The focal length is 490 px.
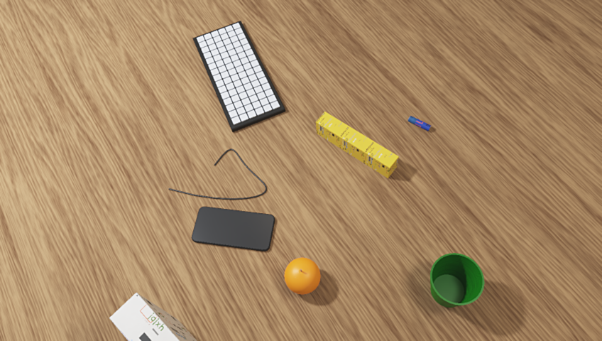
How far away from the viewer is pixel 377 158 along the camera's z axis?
0.992m

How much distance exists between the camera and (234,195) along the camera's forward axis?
103.1 cm

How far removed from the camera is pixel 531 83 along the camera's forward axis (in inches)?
43.54

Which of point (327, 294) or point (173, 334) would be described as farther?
point (327, 294)

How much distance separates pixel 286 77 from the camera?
1.165 metres

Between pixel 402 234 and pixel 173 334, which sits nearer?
pixel 173 334

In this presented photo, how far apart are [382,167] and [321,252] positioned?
0.213 m

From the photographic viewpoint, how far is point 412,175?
1022 millimetres

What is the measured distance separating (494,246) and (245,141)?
556 mm

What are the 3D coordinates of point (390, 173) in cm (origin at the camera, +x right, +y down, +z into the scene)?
(18.7, 0.7, 101.9)

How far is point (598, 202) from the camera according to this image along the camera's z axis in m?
0.965

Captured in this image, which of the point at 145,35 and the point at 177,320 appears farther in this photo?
the point at 145,35

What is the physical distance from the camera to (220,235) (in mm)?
982

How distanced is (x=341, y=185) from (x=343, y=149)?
83 mm

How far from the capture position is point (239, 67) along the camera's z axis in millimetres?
1167

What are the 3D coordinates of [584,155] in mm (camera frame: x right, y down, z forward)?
(587, -30, 1014)

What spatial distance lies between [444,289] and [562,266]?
0.226 m
